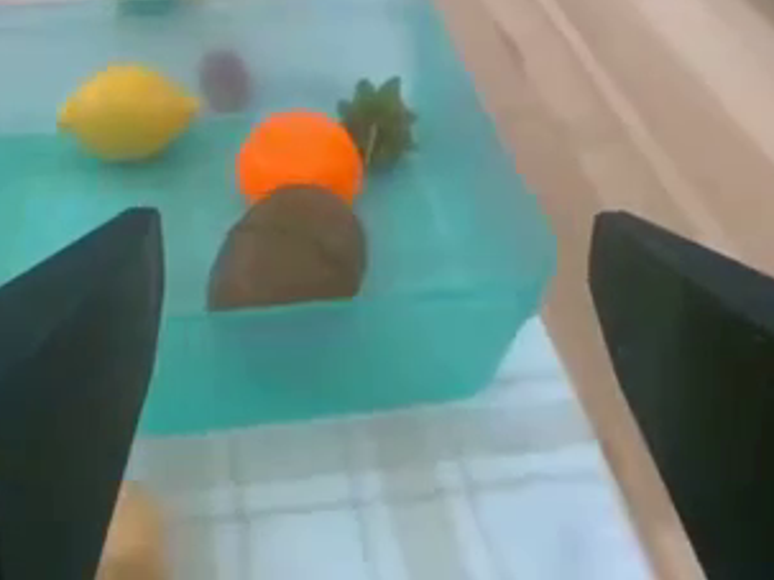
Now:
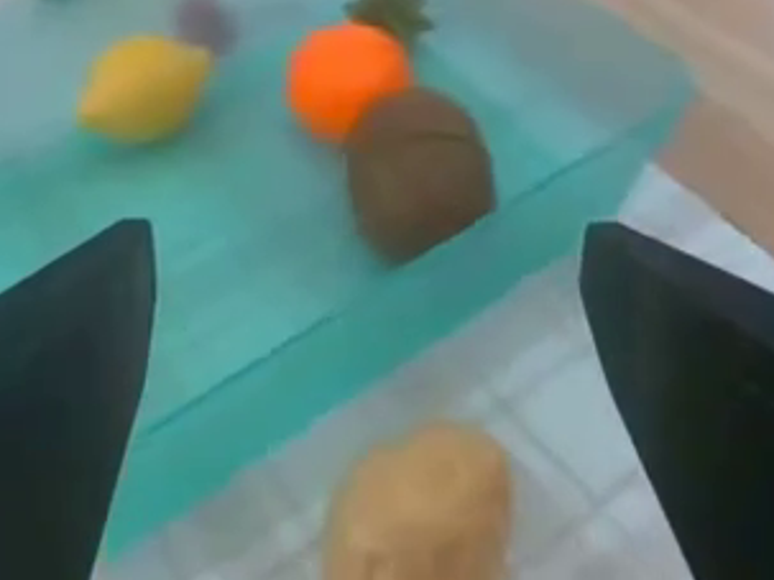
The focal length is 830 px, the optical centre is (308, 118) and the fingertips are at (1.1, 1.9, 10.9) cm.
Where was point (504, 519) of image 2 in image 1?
out of view
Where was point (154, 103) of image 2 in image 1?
[123, 129]
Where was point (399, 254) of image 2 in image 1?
[216, 306]
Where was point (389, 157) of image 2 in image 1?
[259, 235]
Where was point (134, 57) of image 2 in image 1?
[119, 84]
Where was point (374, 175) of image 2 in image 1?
[240, 244]
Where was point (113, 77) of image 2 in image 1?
[92, 94]
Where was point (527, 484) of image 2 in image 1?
out of view
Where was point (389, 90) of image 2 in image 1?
[315, 185]
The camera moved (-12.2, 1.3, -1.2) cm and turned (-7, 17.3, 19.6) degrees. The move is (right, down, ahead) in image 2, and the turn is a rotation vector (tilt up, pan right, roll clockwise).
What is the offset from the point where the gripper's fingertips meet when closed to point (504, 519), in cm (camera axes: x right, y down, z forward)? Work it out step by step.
Match in image 1: out of view, so can't triangulate
Estimated depth ≈ 21.9 cm
Right of the camera = (x - centre x) × depth / focal length = (504 - 308) × 21.9 / 830 = 5.2 cm
Down from the camera = (y - centre y) × depth / focal length = (519 - 118) × 21.9 / 830 = 10.6 cm
From the fingertips = (right, down, depth) - fingertips = (5.2, 10.6, 21.9) - (1.1, 1.9, 10.9) = (4.1, 8.7, 11.0) cm
If I closed now, would that point be between the fingertips? no
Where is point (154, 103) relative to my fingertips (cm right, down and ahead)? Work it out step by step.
Match in image 1: (123, 129)
Lens distortion: small
Corrected for the turn = (123, 129) rotated by (7, -17.3, -19.6) degrees = (-165, 139)
Parallax in x = -165 - 154 = -319 px
Pixels from centre = -165 - 308 = -473 px
Depth = (focal length × move right - pixels from centre × move ahead) / parallax = (830 × (-12.2) - (-473) × (-1.2)) / (-319) = (-10126 - 567.6) / (-319) = -10693.6 / (-319) = 33.5 cm
Right of the camera = (x - centre x) × depth / focal length = (154 - 308) × 33.5 / 830 = -6.2 cm
Down from the camera = (y - centre y) × depth / focal length = (103 - 118) × 33.5 / 830 = -0.6 cm
From the fingertips = (right, down, depth) - fingertips = (-6.2, -0.6, 33.5) - (1.1, 1.9, 10.9) = (-7.3, -2.5, 22.6) cm
If I closed now, would that point be between the fingertips? no
